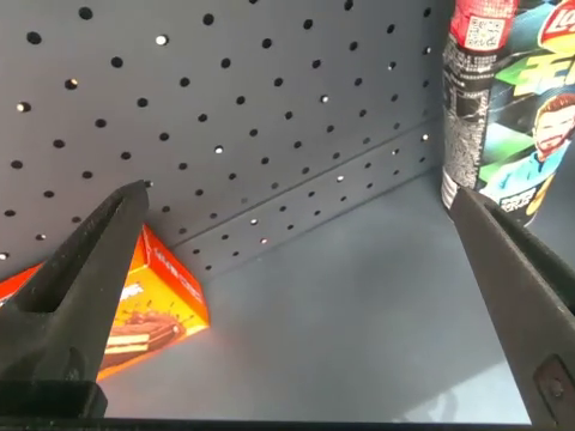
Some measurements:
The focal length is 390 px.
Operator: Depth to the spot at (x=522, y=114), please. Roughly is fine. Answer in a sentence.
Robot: Measured from the camera, the spot at (x=522, y=114) is 224 millimeters away.
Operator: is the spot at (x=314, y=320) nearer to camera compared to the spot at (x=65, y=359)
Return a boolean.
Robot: false
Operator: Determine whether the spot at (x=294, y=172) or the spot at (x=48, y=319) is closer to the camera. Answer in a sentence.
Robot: Between the spot at (x=294, y=172) and the spot at (x=48, y=319), the lens is nearest to the spot at (x=48, y=319).
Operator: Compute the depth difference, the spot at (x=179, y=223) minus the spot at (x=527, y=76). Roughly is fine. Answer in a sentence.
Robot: The difference in camera distance, the spot at (x=179, y=223) minus the spot at (x=527, y=76), is 64 millimeters.
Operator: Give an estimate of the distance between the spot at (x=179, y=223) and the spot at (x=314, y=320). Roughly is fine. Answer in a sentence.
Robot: distance from the spot at (x=179, y=223) to the spot at (x=314, y=320) is roughly 116 millimeters
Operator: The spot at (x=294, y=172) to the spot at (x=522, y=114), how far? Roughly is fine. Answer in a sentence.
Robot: In the real scene, the spot at (x=294, y=172) and the spot at (x=522, y=114) are separated by 142 millimeters, point to point.
